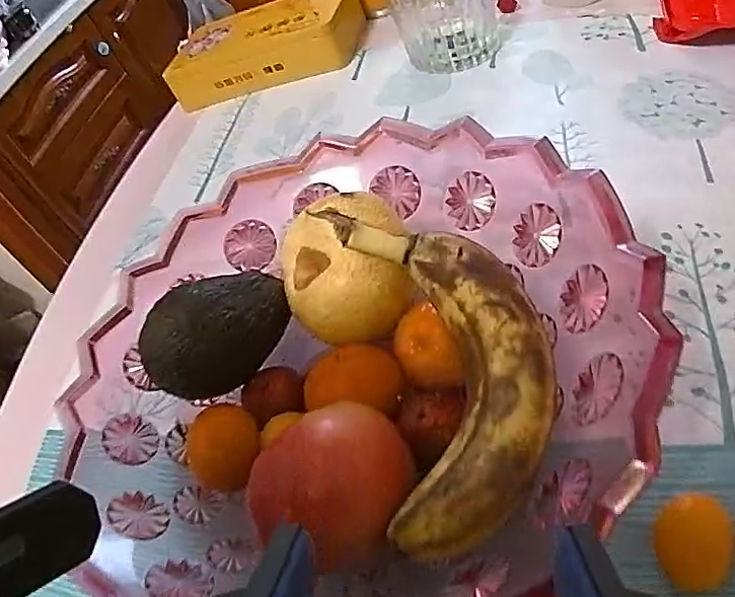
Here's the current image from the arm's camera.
How far away from the viewer does the point at x=567, y=107 sit? [centimeters]
Answer:
approximately 39 cm
Where along the depth axis is the point at x=75, y=271, counting from the camera? [centimeters]
Answer:
approximately 49 cm
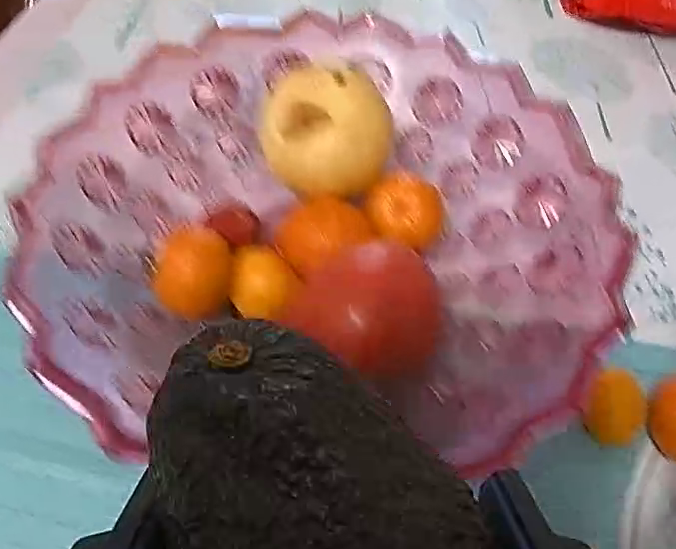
How far away from the viewer does the point at x=629, y=134 sit? [centimeters]
Answer:
approximately 40 cm
Where along the depth axis is the point at x=152, y=332, counting from the camera? [centimeters]
Answer:
approximately 26 cm
